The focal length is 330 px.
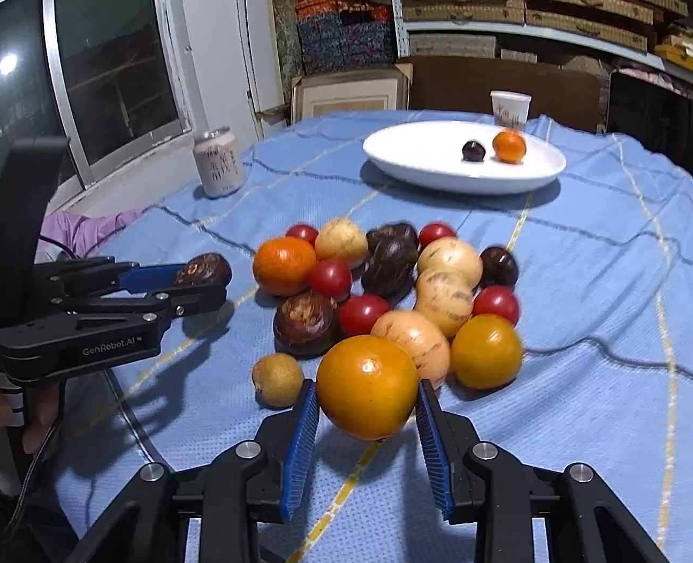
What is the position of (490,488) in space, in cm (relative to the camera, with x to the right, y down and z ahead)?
(3.1, 4.4, 5.6)

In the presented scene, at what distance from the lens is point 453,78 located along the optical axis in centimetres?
117.5

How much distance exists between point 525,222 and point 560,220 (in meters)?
0.041

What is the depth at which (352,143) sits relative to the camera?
533 mm

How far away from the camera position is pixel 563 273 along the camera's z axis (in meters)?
0.213

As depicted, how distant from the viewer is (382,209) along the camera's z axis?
321mm

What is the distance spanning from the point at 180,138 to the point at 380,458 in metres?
1.534

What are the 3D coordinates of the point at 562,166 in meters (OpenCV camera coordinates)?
(0.236, -0.133, 0.294)

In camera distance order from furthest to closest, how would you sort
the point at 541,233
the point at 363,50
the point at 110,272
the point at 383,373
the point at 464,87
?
the point at 363,50, the point at 464,87, the point at 541,233, the point at 110,272, the point at 383,373

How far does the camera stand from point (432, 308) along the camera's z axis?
0.164 m

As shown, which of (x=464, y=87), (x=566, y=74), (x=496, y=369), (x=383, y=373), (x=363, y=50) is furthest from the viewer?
(x=363, y=50)

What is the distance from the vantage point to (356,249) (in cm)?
22.7

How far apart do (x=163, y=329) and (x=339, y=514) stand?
0.120m

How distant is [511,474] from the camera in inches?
2.29

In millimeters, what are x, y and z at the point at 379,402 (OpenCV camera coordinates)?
(10, 38, 100)

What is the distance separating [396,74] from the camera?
1.255m

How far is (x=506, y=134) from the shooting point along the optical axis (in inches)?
14.26

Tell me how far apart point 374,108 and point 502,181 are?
51.33 inches

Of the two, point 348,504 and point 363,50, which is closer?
point 348,504

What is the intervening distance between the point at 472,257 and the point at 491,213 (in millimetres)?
120

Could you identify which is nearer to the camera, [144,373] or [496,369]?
[496,369]

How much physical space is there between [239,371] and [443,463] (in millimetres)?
149

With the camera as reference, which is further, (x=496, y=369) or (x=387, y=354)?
(x=496, y=369)
